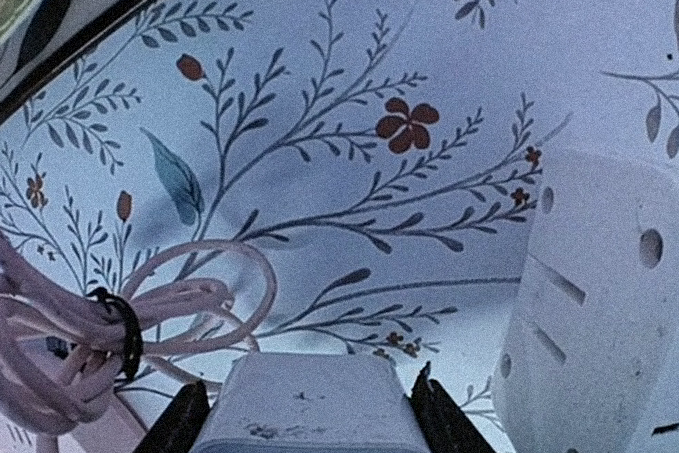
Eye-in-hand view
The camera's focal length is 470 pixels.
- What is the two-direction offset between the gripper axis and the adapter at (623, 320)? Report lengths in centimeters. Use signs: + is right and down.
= (+4.8, -4.0)
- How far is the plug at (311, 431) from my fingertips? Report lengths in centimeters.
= 2.3
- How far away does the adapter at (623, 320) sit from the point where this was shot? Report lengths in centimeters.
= 5.9
